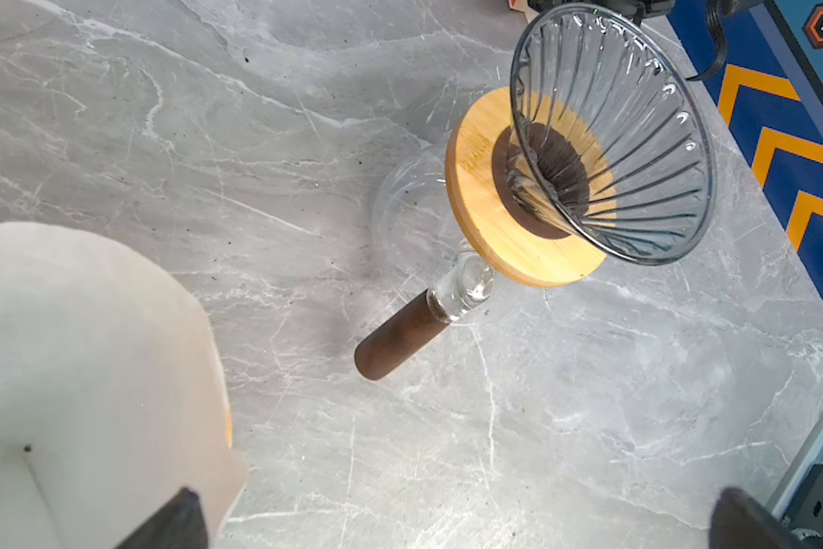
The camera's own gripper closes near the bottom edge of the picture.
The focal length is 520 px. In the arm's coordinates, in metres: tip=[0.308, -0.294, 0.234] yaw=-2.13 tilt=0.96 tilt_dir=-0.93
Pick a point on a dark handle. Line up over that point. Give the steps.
Dark handle: at (415, 323)
Going straight down, the gripper lands at: (259, 483)
Error right in the image ≈ 0.051 m
Error up in the image ≈ 0.067 m
Image right, in the arm's axes = (cos(yaw), sin(yaw)) = (cos(-2.13), sin(-2.13)) = (-0.531, -0.848)
Image up, in the arm's axes = (-sin(yaw), cos(yaw)) = (0.848, -0.531)
Move = error right × image right + error up × image up = 0.051 × (-0.531, -0.848) + 0.067 × (0.848, -0.531) = (0.030, -0.079) m
New position = tip + move = (0.308, -0.294) + (0.030, -0.079) = (0.338, -0.373) m
Distance to move = √(0.030² + (-0.079)²) = 0.085 m
Lined up before moving (within 0.02 m)? 0.085 ≥ 0.02, so no
